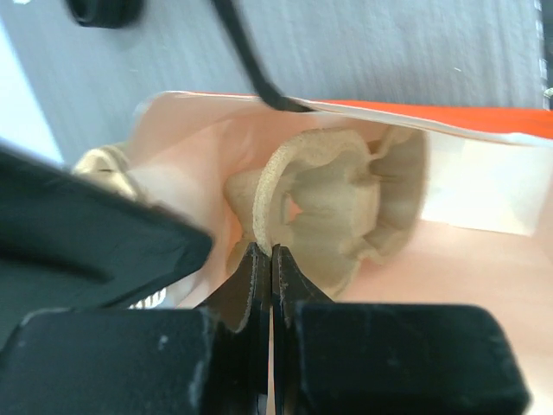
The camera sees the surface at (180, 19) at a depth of 398 millimeters.
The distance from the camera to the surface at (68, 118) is 565 millimeters.
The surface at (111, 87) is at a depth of 490 millimeters.
